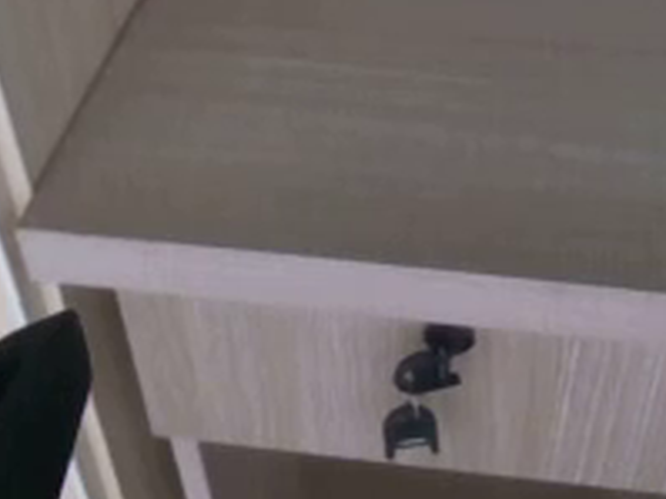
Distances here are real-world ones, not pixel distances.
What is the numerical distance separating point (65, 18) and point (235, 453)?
10.24 inches

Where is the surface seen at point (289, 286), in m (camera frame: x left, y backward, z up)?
(0.016, -0.425, -0.016)

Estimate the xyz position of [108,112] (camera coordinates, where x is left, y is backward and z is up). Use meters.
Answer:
(0.093, -0.484, 0.055)

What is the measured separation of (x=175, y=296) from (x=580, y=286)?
16.3cm

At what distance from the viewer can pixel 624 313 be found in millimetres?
405

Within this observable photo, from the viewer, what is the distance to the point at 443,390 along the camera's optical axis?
46.5cm

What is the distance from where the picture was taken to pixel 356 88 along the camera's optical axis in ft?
1.622

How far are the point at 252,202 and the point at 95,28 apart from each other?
4.59 inches

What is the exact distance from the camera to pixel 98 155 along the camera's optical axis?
46.3cm

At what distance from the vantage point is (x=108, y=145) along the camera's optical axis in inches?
18.44

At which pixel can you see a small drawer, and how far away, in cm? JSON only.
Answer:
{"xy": [594, 406], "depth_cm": 46.2}

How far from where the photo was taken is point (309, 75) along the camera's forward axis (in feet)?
1.650

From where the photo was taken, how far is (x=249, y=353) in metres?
0.472

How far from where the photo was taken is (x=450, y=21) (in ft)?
1.742

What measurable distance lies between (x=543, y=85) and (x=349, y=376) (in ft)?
0.508
